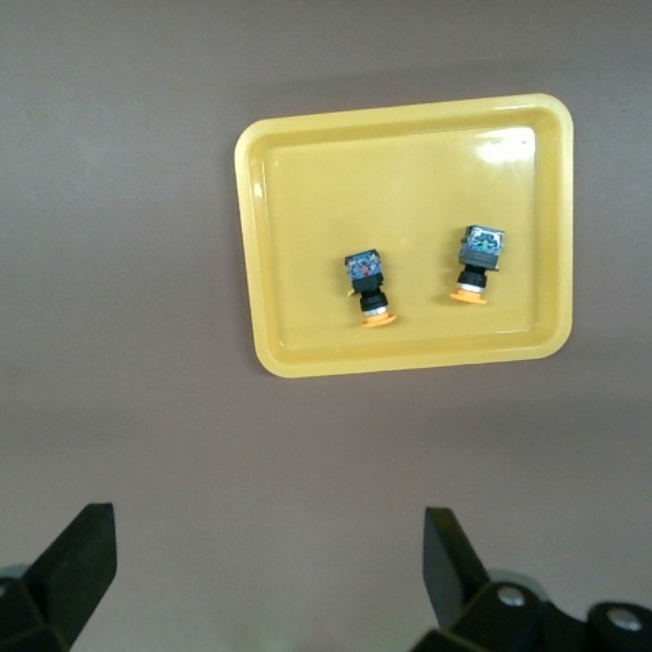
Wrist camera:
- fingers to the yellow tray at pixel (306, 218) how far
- About 433 mm.
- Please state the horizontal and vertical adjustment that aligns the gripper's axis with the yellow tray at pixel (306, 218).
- 12 mm to the right, 130 mm up.
